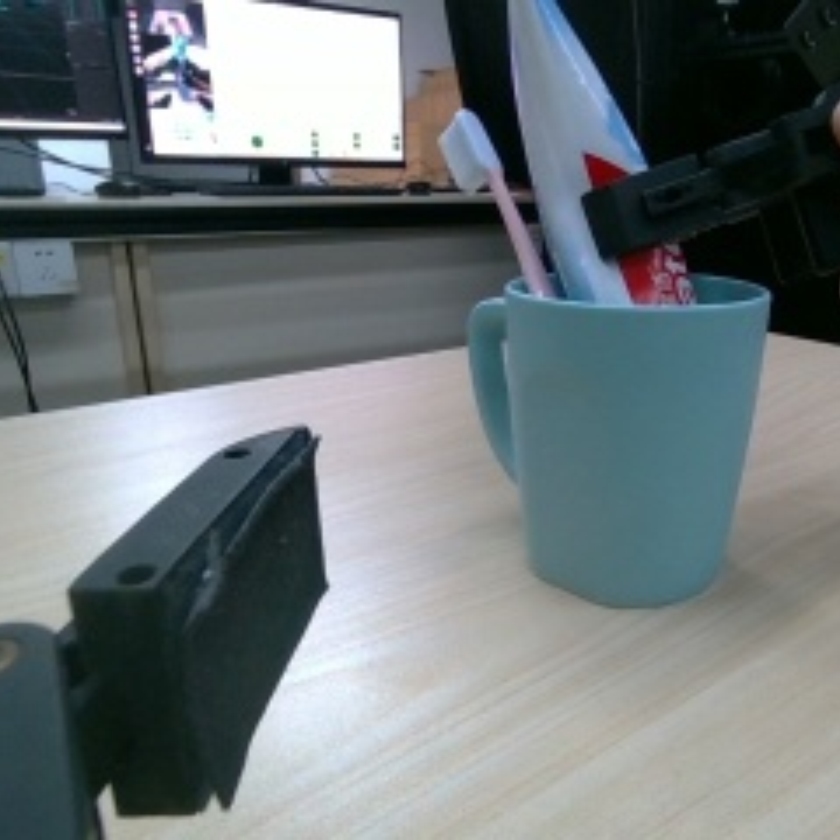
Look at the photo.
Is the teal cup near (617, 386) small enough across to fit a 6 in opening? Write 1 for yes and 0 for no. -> 1
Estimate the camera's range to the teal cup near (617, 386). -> About 22.1 cm.
